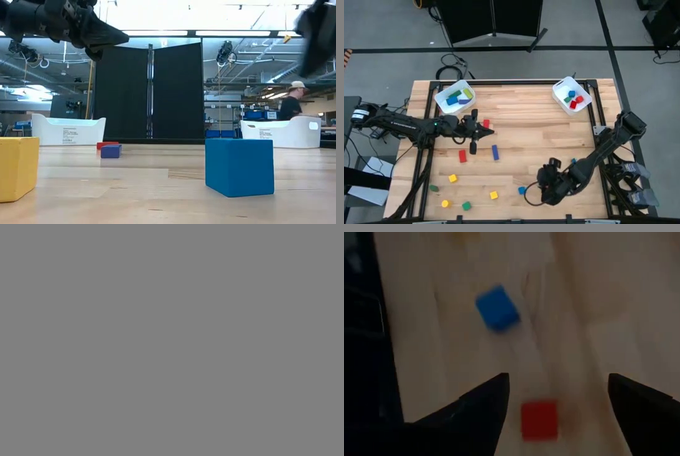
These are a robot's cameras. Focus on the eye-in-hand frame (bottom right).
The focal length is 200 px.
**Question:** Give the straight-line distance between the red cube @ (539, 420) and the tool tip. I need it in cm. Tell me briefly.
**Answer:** Distance from the fingertips to the red cube @ (539, 420): 7.3cm.

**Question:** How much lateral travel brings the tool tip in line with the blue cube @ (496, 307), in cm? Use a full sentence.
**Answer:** The off-center distance of the blue cube @ (496, 307) from the gripper centerline is 5.0cm left.

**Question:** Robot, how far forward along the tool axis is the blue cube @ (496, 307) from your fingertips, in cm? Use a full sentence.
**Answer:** Only counting the approach direction, the blue cube @ (496, 307) is forward of the fingertip plane by 8.8cm.

